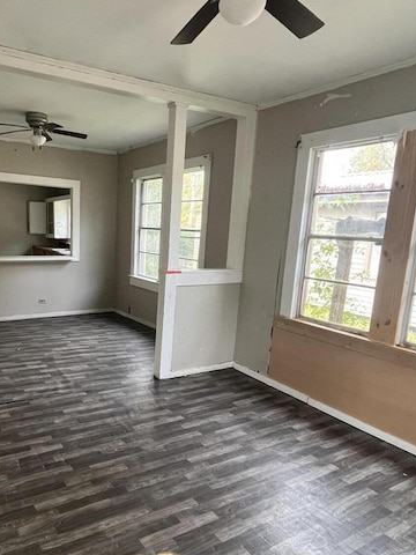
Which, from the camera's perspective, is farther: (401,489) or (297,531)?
(401,489)

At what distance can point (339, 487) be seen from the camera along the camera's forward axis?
8.26 ft

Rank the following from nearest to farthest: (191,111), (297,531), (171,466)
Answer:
(297,531) → (171,466) → (191,111)

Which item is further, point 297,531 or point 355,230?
point 355,230

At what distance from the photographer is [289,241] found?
13.0 feet

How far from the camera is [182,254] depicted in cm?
538

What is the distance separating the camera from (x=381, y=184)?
3386mm

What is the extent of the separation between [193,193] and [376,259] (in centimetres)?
261

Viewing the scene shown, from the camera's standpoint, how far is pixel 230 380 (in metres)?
4.14

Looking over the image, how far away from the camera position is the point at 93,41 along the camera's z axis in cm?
276

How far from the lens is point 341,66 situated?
331 cm

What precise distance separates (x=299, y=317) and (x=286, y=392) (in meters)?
0.73

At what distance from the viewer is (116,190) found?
6.60 metres

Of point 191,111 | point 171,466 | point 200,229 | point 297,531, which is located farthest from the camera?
point 200,229

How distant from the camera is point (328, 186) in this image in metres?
3.75

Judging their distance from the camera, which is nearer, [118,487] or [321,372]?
[118,487]

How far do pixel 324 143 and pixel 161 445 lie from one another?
2.79 meters

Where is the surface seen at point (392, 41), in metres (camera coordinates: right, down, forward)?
(1.10, -1.44, 2.90)

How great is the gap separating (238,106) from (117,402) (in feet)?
9.98

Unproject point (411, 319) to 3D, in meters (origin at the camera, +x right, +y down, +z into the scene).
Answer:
(1.44, 0.34, 3.18)

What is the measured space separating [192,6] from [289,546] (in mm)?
2861

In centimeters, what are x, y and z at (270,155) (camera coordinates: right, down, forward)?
(56, -114, 417)

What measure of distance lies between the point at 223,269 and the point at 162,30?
7.56ft
